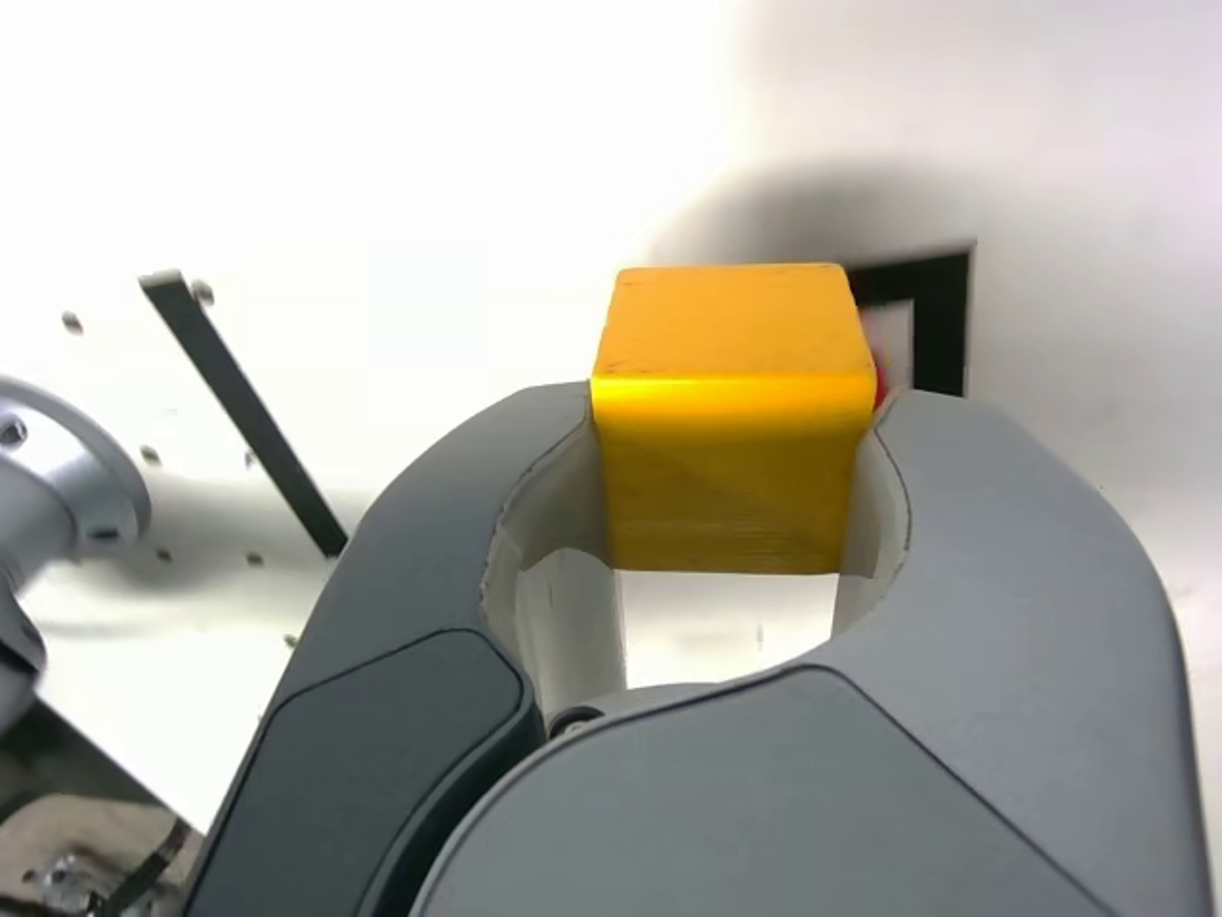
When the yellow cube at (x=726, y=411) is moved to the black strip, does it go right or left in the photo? left
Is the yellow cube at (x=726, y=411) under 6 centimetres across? Yes
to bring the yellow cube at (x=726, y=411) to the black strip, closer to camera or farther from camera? farther
